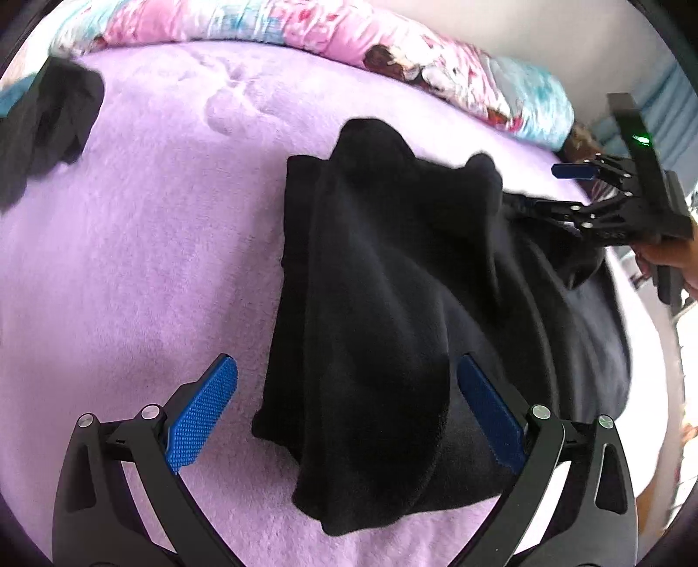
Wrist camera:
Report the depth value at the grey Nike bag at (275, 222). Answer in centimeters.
Grey Nike bag not found.

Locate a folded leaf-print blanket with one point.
Not in this picture.

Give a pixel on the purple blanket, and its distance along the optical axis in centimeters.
(153, 262), 15.6 centimetres

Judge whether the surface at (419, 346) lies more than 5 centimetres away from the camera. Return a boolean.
True

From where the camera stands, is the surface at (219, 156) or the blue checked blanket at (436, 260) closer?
Can't see any blue checked blanket.

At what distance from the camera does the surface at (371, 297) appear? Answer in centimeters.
12.1 centimetres.

